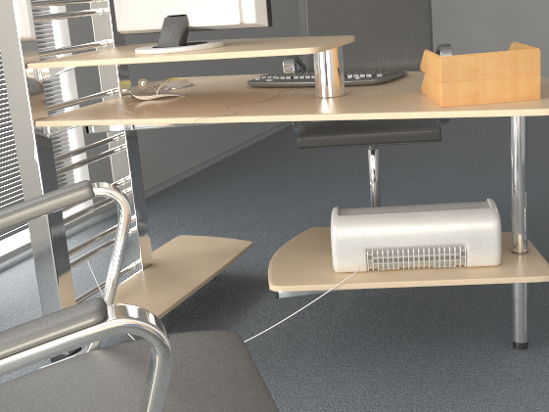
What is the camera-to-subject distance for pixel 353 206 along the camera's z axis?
4.09 metres

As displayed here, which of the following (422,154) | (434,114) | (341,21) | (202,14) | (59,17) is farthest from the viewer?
(422,154)

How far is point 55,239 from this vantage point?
2489 millimetres

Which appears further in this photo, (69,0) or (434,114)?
(69,0)

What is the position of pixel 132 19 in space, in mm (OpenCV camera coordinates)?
(-398, -524, 2436)

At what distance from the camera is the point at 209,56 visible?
2.13 m

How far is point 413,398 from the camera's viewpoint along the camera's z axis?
219cm

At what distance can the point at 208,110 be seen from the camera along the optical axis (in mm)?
2301

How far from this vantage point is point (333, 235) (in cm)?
227

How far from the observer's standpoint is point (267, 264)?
3.34 m

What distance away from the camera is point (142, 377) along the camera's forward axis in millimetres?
1159

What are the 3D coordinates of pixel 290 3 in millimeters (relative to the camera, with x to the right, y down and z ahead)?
(118, -1533, 6596)

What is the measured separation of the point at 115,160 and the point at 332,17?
1.08 metres

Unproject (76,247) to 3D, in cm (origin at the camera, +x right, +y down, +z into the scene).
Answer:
(-61, 13, 264)

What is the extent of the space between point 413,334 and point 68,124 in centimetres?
117

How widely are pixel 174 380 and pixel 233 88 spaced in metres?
1.71

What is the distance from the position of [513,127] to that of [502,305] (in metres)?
0.71

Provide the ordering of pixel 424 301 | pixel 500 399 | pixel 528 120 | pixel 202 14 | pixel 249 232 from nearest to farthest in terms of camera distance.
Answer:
pixel 500 399, pixel 202 14, pixel 424 301, pixel 249 232, pixel 528 120

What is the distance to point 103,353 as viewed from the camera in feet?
4.13

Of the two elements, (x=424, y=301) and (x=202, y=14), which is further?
(x=424, y=301)

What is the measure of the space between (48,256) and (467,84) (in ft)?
4.17

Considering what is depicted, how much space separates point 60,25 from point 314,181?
1541 mm

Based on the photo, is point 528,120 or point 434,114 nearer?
point 434,114
